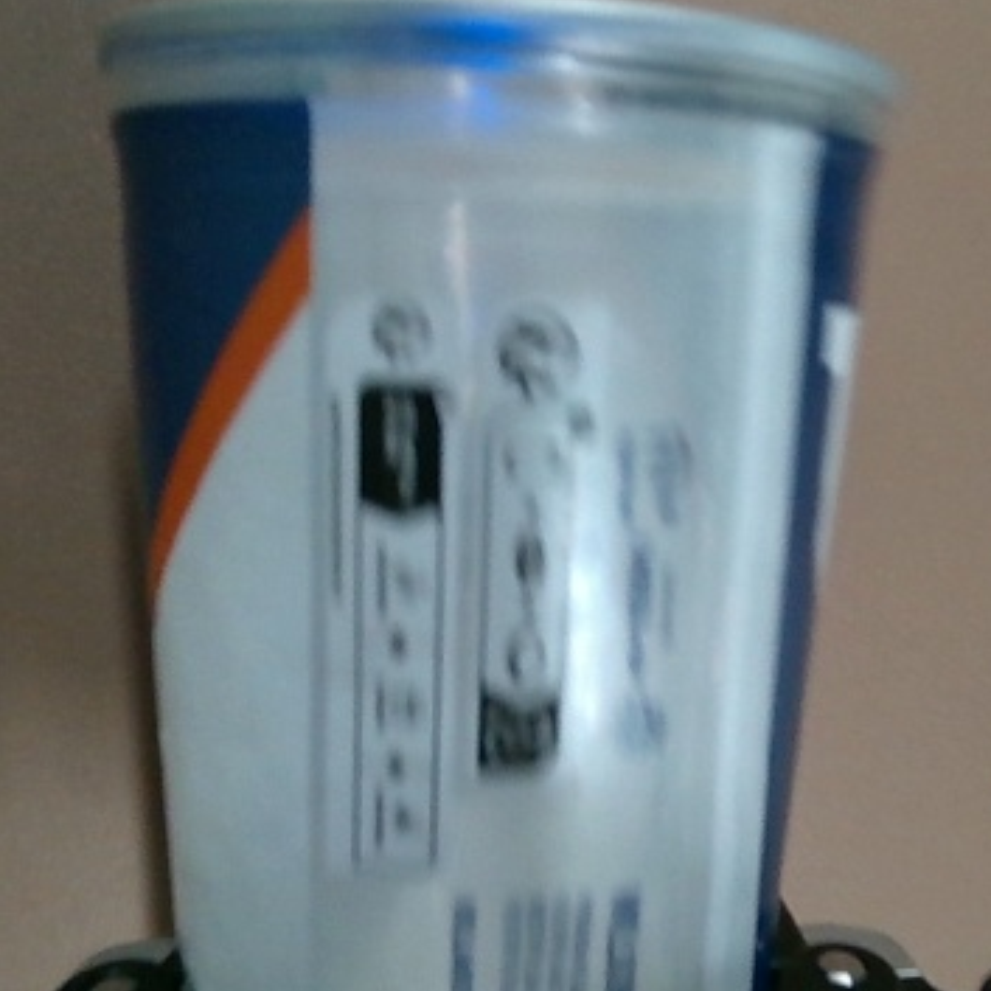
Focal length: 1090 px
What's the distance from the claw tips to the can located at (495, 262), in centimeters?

The fingertips are 10.9 cm from the can located at (495, 262).

